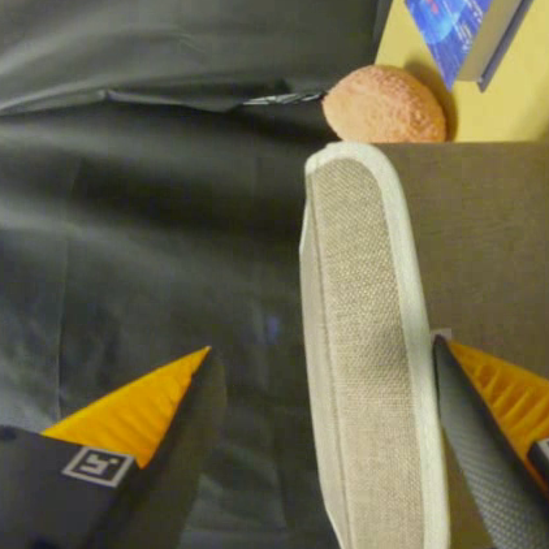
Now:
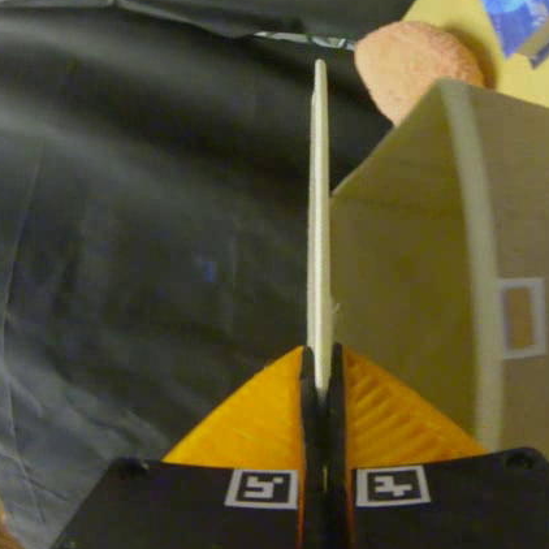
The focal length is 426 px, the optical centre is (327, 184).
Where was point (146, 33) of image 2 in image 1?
[141, 119]
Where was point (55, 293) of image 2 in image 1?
[100, 371]
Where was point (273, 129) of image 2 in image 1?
[276, 192]
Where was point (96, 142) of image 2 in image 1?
[115, 229]
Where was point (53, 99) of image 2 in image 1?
[69, 193]
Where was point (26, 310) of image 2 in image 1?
[76, 389]
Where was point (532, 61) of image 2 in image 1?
[480, 85]
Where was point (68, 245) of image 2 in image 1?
[105, 326]
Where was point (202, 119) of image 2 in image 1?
[208, 193]
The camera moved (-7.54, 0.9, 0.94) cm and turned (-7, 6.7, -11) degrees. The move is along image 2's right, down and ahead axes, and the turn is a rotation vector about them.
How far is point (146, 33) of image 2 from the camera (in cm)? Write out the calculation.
Same point in image 1: (141, 119)
Lens distortion: too large to triangulate
Estimated depth ≈ 71.7 cm
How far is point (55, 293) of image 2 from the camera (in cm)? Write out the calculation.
Same point in image 1: (100, 371)
Lens distortion: too large to triangulate
Estimated depth ≈ 55.2 cm
